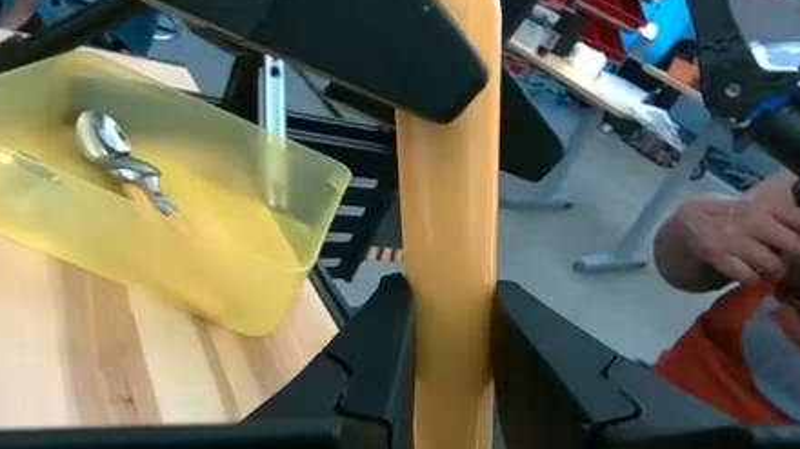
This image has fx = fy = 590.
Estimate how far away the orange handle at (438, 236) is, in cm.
9.5
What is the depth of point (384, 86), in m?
0.091
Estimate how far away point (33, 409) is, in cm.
28.7
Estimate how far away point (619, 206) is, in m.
4.191
